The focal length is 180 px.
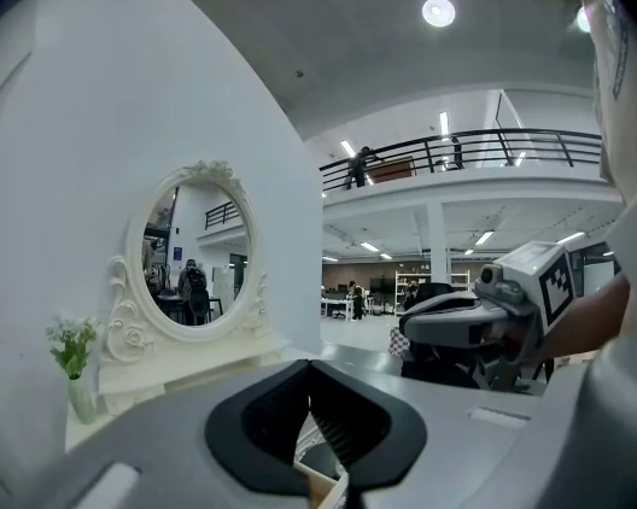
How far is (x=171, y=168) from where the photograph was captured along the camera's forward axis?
1.707 feet

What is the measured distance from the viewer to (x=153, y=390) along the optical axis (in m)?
0.31

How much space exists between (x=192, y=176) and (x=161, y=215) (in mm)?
185

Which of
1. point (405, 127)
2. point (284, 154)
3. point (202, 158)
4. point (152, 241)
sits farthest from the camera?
point (405, 127)

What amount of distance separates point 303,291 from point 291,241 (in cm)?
33.1

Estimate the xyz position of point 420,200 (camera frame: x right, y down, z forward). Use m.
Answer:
(1.596, -0.861, 2.672)

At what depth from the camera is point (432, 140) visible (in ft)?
9.36

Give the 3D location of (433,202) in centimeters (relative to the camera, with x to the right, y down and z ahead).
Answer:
(177.0, -83.1, 256.8)

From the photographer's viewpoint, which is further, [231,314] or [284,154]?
[284,154]

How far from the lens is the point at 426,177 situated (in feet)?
8.51

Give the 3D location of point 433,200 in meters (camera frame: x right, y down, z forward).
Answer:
(1.772, -0.851, 2.570)

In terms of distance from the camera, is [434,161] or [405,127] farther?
[405,127]

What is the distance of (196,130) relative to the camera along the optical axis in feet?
1.96

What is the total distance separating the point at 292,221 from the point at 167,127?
2.637ft

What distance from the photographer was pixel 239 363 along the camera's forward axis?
65.6 centimetres

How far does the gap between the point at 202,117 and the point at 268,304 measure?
93.3 cm

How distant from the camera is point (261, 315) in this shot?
2.709 feet

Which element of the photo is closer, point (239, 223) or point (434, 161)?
point (239, 223)

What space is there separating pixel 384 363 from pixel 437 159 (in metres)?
3.54

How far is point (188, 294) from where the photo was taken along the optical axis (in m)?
0.58

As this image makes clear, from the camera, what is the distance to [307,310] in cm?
118.3

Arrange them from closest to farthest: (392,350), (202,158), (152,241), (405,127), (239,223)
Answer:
(152,241) < (202,158) < (239,223) < (392,350) < (405,127)

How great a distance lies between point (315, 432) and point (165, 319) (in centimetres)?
64.8
